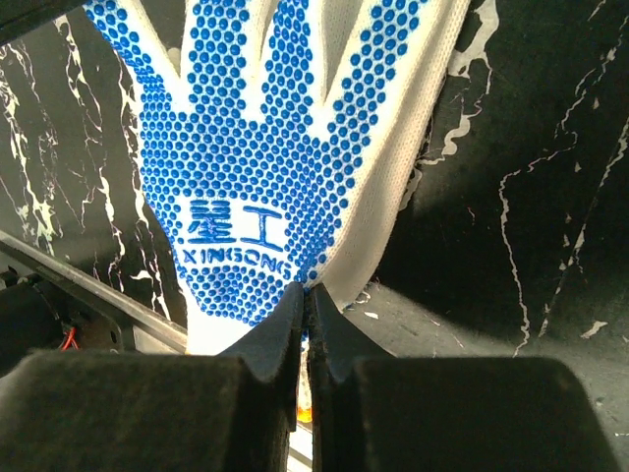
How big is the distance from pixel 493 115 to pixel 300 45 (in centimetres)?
6.4

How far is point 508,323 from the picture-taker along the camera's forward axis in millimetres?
134

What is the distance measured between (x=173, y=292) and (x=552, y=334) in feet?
0.655

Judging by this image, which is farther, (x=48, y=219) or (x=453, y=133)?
(x=48, y=219)

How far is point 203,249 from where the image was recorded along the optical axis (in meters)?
0.160

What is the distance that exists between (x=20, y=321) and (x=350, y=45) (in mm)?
309

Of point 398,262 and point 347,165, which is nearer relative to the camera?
point 347,165

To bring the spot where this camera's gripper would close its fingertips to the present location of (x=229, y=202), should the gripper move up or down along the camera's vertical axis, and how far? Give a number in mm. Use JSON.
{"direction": "up", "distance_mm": 34}

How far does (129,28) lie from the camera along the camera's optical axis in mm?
127

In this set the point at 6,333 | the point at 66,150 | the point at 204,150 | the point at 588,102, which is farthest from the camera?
the point at 6,333

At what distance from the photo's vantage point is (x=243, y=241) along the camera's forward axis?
0.512 ft

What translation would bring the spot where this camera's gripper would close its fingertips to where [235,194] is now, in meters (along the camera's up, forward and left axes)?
(0.037, 0.001, 0.028)

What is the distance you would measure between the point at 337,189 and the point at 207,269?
2.71 inches

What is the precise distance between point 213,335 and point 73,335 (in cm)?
20.5

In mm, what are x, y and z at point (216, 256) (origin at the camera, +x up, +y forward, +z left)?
(-7, 160, 41)

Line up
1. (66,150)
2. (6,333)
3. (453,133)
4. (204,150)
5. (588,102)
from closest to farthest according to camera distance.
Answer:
(588,102), (453,133), (204,150), (66,150), (6,333)

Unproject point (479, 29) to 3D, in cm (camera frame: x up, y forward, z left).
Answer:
(6.2, 11.2, -4.8)

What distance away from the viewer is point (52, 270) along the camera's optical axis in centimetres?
31.7

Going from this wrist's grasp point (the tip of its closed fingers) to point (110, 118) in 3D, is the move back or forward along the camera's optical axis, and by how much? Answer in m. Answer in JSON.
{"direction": "forward", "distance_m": 0.066}

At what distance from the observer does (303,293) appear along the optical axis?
129 millimetres

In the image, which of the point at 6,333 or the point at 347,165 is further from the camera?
the point at 6,333

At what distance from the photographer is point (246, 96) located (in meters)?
0.135

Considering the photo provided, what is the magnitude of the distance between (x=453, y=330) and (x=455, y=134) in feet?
0.239

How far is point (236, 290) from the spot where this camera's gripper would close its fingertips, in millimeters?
35

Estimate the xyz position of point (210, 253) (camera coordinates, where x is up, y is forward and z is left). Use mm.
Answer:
(-5, 160, 43)

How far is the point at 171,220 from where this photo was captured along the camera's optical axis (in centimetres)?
15.8

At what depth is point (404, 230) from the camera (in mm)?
144
